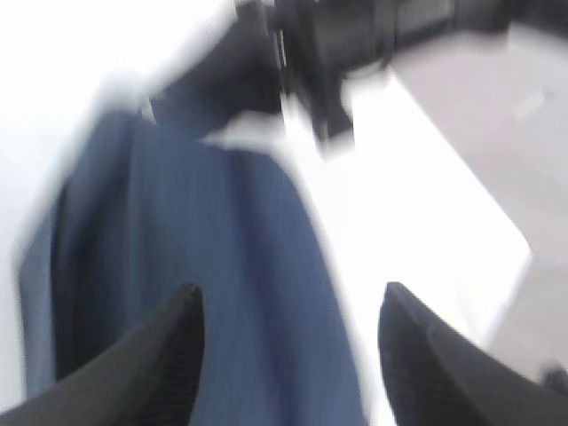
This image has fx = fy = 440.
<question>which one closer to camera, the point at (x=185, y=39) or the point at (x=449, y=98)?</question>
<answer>The point at (x=185, y=39).</answer>
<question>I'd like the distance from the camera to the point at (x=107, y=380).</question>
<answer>2.9 inches.</answer>
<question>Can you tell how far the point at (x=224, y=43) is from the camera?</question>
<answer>8.3 inches.</answer>
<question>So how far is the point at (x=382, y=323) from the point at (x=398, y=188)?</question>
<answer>19.7 inches.</answer>
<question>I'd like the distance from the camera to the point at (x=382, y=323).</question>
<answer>4.4 inches.</answer>
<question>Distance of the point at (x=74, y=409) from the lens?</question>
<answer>2.5 inches.</answer>
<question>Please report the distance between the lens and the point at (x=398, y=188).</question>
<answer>23.3 inches.</answer>
